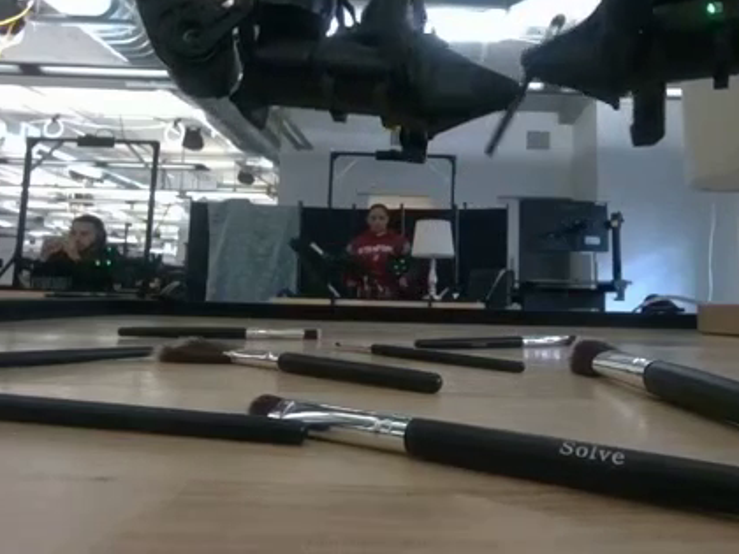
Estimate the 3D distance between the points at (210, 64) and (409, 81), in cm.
14.6
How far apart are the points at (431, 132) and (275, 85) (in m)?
0.126
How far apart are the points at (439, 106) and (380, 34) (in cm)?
8.5
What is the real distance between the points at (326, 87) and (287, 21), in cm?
7.3
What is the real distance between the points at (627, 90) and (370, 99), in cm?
19.8
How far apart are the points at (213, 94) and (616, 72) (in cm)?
31.8
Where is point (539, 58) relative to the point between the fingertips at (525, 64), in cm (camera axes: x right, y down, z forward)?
0.8, 0.1, -1.8
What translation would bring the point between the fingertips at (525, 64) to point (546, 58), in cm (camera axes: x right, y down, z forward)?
1.3, 0.3, -2.3
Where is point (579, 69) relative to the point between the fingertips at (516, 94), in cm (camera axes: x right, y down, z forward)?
4.3, -1.2, -2.6
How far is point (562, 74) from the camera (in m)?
0.444
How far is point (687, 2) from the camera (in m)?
0.387
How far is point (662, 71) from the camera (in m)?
0.399
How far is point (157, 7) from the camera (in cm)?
41.3
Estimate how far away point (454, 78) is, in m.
0.430
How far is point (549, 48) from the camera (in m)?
0.434
